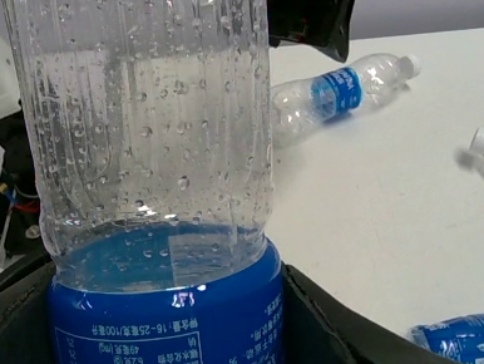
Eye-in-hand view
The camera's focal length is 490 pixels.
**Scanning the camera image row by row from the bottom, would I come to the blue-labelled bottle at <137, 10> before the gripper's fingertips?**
no

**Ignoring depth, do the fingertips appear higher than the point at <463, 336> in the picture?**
yes

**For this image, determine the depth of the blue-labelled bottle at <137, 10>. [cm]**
9.9 cm

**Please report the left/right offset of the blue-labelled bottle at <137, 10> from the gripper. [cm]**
left by 0.5 cm

